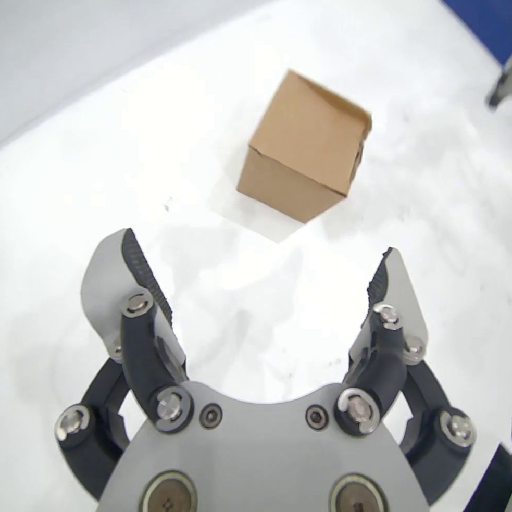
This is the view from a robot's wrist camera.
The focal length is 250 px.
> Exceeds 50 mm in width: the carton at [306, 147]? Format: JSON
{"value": true}
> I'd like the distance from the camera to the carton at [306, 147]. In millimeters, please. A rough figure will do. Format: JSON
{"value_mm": 187}
